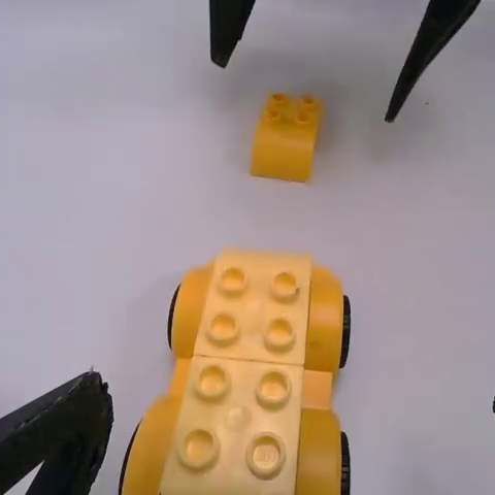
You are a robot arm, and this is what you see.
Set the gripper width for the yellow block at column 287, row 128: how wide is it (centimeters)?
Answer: 3.0 centimeters
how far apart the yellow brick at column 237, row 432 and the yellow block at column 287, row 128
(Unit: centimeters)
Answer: 14.9 centimeters
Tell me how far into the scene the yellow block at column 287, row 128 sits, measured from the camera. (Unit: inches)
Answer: 8.0 inches
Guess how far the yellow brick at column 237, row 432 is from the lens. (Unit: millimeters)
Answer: 101 millimeters
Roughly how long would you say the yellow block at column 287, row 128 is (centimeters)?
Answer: 4.5 centimeters
